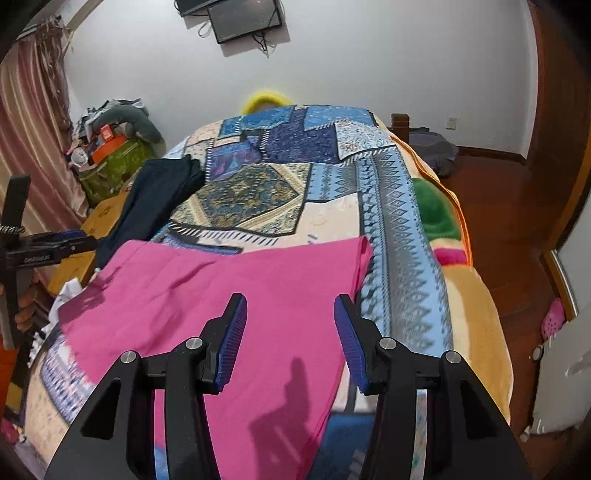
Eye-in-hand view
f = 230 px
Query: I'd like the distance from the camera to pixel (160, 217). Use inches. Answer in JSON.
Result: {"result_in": 15.3}
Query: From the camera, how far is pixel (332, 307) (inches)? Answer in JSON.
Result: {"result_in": 8.2}
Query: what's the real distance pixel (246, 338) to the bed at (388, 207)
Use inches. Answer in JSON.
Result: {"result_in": 10.1}
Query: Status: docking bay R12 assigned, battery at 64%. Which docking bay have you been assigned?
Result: I have been assigned docking bay R12.
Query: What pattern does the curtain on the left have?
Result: The curtain has vertical stripes in pinkish and beige tones.
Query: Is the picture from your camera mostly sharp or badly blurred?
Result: Mostly sharp
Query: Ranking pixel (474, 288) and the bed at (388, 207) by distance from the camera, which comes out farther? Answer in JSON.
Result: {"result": "bed at (388, 207)"}
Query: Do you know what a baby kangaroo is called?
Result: A joey
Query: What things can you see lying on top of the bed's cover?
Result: A pink cloth and a dark garment
